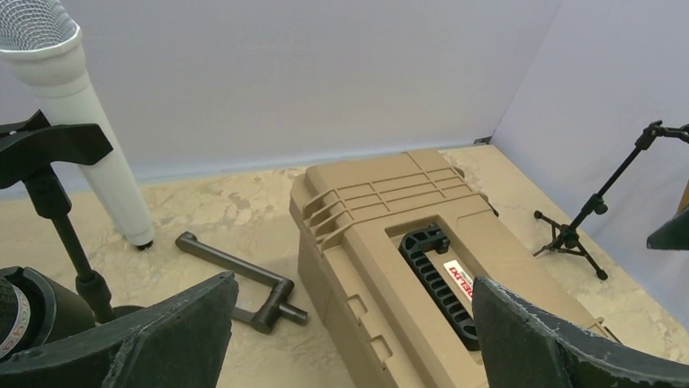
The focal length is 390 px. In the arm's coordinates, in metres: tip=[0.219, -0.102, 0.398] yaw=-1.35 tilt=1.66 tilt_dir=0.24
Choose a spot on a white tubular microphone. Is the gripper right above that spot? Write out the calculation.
White tubular microphone: pixel (34, 33)
Where the gripper would land: below the image
Offset right in the image ~ -0.193 m
Offset up in the image ~ 0.142 m
Image right, in the arm's axes = (cos(yaw), sin(yaw)) = (cos(-1.35), sin(-1.35)) = (0.219, -0.976)
Image up, in the arm's axes = (-sin(yaw), cos(yaw)) = (0.976, 0.219)
Move = offset right * image right + offset up * image up = -0.193 * (0.219, -0.976) + 0.142 * (0.976, 0.219) = (0.096, 0.219) m
New position = tip + move = (0.219, -0.102) + (0.096, 0.219) = (0.315, 0.117) m
Length of the move = sqrt(0.096**2 + 0.219**2) = 0.239 m
Lined up (within 0.02 m)? 0.239 >= 0.02, so no
